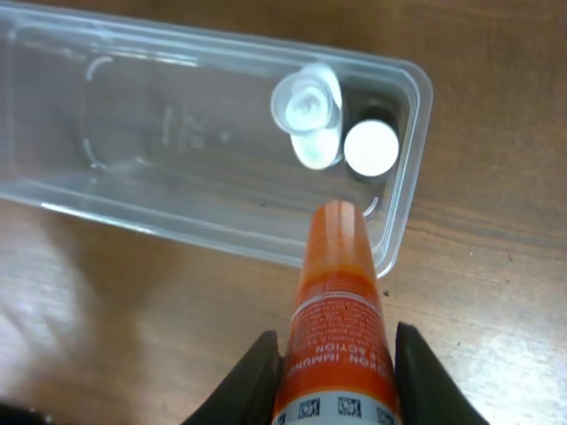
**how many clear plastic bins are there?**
just one

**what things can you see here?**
an orange bottle with white print held in a dark gripper, and a clear plastic bin with a few small white-topped containers in it.

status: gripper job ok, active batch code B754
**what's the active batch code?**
B754

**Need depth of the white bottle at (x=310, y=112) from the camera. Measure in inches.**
7.3

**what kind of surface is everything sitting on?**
a brown wooden surface

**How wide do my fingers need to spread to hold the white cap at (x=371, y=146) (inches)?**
1.2

